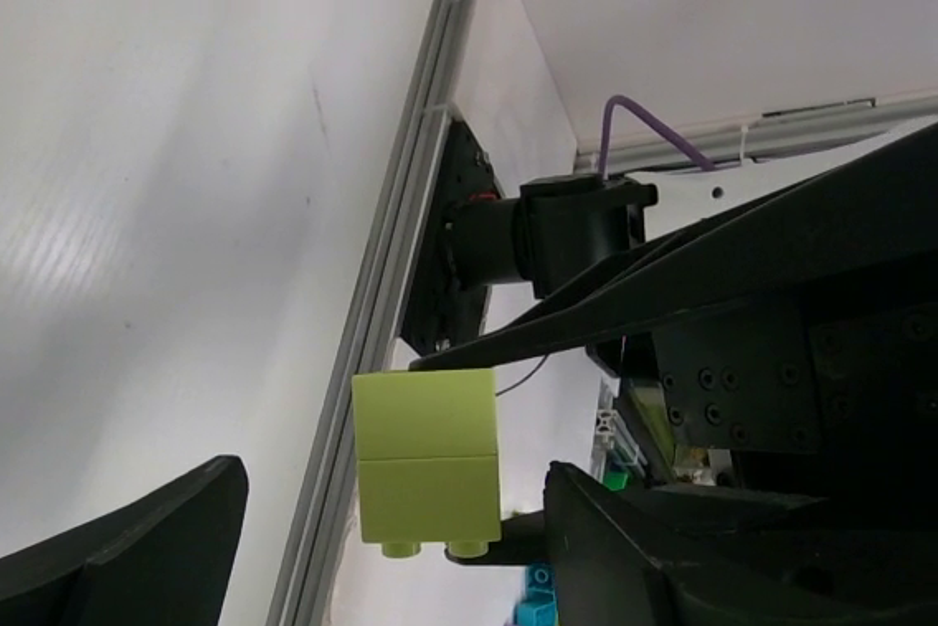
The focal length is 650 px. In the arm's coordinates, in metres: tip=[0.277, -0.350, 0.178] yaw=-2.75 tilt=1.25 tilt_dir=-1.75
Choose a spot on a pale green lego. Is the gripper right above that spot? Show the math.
Pale green lego: at (425, 425)
Going straight down, the gripper lands at: (386, 474)
Gap right in the picture ≈ 0.001 m
Gap up in the picture ≈ 0.012 m
Picture right, in the arm's axes = (cos(yaw), sin(yaw)) = (cos(-2.75), sin(-2.75)) = (-0.924, -0.382)
Picture up, in the arm's axes = (-sin(yaw), cos(yaw)) = (0.382, -0.924)
Move = gap right × picture right + gap up × picture up = 0.001 × (-0.924, -0.382) + 0.012 × (0.382, -0.924) = (0.004, -0.011) m
New position = tip + move = (0.277, -0.350) + (0.004, -0.011) = (0.281, -0.361) m
Distance to move = √(0.004² + (-0.011)²) = 0.012 m
Lined up (within 0.02 m)? 0.012 < 0.02, so yes
